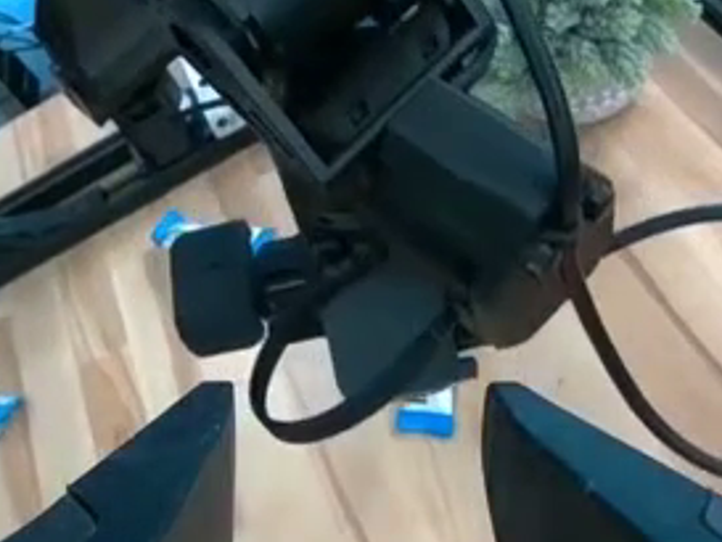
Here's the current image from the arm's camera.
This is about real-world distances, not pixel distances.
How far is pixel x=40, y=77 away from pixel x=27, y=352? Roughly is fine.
about 141cm

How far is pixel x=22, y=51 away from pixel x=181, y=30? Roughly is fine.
about 176cm

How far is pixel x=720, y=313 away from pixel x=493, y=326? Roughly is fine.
about 26cm

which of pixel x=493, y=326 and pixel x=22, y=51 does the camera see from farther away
pixel x=22, y=51

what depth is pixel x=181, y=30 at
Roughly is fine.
about 26cm

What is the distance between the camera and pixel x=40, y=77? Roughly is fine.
about 187cm

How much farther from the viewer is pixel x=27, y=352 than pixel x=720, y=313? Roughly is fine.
about 14cm

